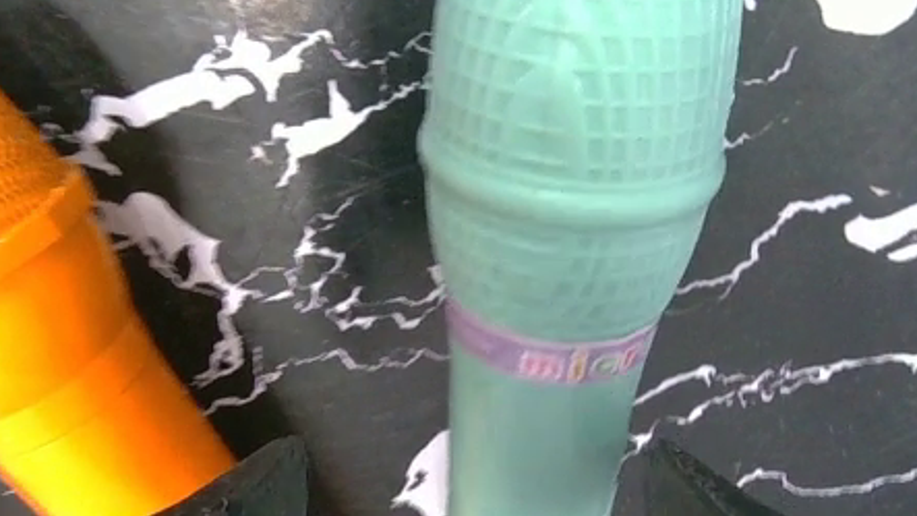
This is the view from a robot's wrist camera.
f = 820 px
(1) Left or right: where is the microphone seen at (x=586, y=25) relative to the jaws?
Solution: Confirmed: right.
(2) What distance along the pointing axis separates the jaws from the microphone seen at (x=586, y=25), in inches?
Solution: About 0.5 inches.
